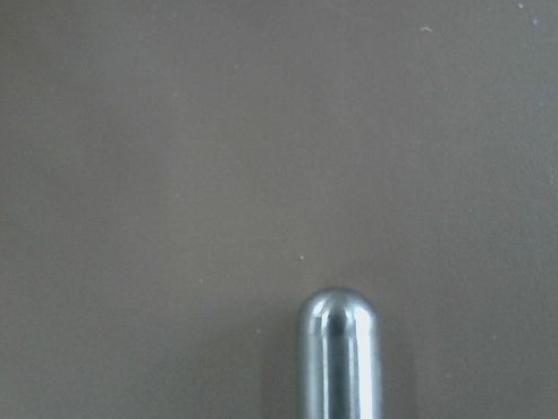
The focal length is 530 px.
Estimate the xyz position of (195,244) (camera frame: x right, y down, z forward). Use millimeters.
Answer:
(-27, 11, 172)

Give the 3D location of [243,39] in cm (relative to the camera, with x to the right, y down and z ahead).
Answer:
(-1.2, -5.7, 17.8)

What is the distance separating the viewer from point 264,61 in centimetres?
17.6

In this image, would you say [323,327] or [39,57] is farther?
[39,57]

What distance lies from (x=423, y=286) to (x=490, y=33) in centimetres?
8.5

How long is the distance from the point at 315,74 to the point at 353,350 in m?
0.089

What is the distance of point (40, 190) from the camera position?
18.0 cm

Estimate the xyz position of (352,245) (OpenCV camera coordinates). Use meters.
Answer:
(0.023, 0.012, 0.167)

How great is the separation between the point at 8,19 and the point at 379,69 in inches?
5.08

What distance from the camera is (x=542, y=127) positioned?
16.4cm

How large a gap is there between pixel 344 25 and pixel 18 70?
0.112 meters

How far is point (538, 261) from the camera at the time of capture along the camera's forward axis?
16.0cm

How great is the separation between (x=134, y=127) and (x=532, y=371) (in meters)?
0.148

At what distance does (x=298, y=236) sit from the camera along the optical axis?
16.9 centimetres

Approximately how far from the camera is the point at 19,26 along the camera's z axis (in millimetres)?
187

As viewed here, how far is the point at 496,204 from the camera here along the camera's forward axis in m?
0.163

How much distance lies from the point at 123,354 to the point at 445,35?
0.147 meters

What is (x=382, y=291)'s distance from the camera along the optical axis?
6.47 inches

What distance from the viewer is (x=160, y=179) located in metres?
0.176

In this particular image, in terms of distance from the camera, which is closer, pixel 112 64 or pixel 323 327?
pixel 323 327
